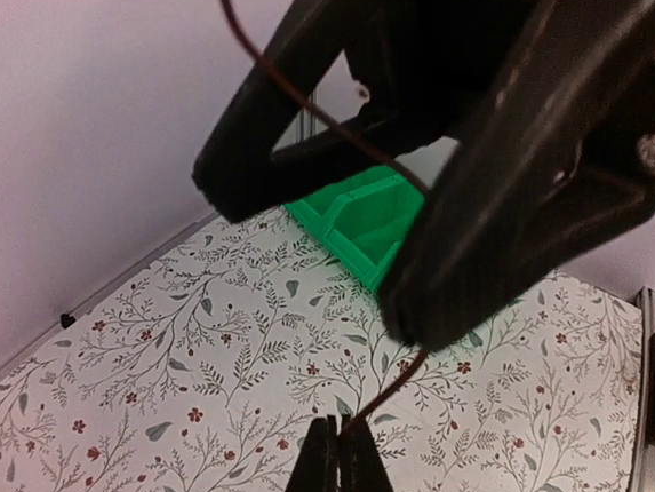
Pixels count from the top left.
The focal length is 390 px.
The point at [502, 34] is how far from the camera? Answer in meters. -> ~0.084 meters
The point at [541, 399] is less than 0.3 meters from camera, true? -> no
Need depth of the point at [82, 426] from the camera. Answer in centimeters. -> ~34.9 centimeters
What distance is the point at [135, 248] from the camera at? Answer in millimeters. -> ~557 millimeters
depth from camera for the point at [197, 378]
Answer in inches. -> ~16.3 inches
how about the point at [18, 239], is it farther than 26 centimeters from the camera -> yes
